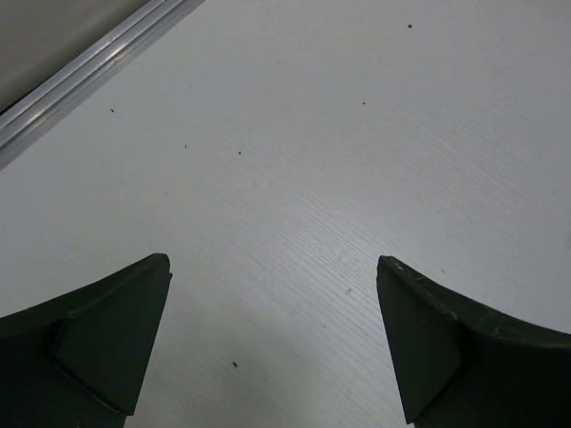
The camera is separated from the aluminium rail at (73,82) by 32.6 centimetres.
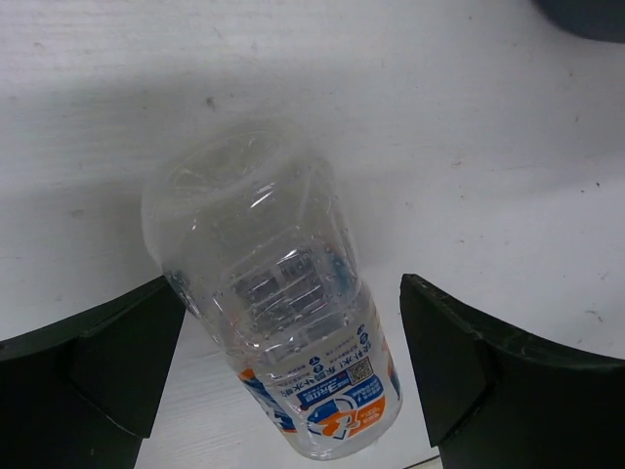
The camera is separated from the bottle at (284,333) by 14.2 centimetres.
